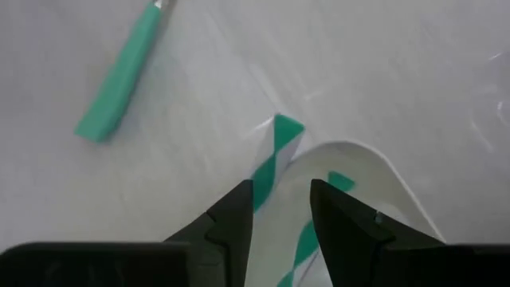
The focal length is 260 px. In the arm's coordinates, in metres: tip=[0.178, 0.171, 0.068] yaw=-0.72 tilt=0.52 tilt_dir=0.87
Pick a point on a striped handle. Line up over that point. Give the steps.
Striped handle: pixel (272, 155)
Where the gripper would land: (273, 186)
Offset right in the image ~ 0.000 m
Offset up in the image ~ 0.021 m
Image right, in the arm's axes = (cos(yaw), sin(yaw)) = (cos(-0.72), sin(-0.72)) = (0.752, -0.659)
Image up, in the arm's axes = (-sin(yaw), cos(yaw)) = (0.659, 0.752)
Move = offset right * image right + offset up * image up = 0.000 * (0.752, -0.659) + 0.021 * (0.659, 0.752) = (0.014, 0.016) m
New position = tip + move = (0.178, 0.171) + (0.014, 0.016) = (0.192, 0.187) m
Length of the move = sqrt(0.014**2 + 0.016**2) = 0.021 m
Lined up before moving (within 0.02 m)? 0.021 >= 0.02, so no
